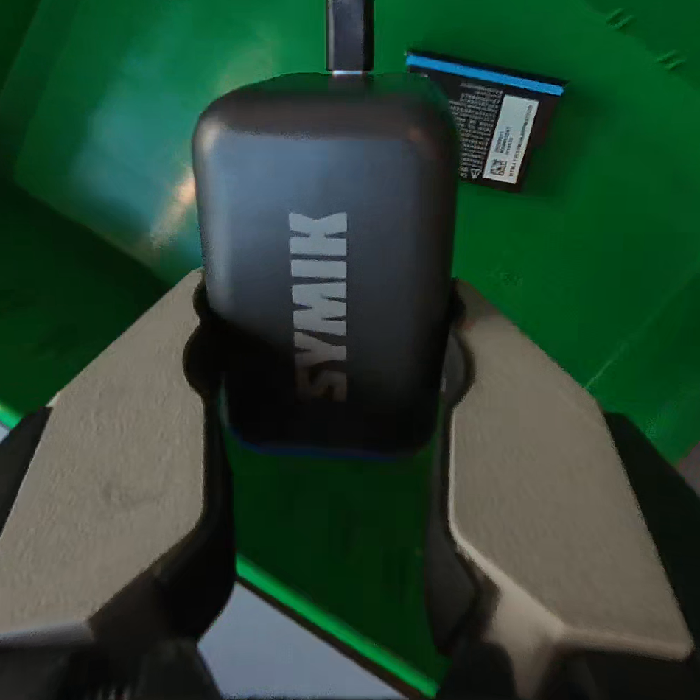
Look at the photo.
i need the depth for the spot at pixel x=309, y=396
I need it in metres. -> 0.12 metres
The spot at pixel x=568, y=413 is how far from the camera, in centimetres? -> 9 centimetres
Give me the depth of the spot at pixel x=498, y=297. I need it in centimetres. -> 24 centimetres
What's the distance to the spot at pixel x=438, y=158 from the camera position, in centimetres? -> 10 centimetres
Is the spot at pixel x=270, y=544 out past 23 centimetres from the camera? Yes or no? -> no
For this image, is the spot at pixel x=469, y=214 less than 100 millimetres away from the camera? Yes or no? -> no
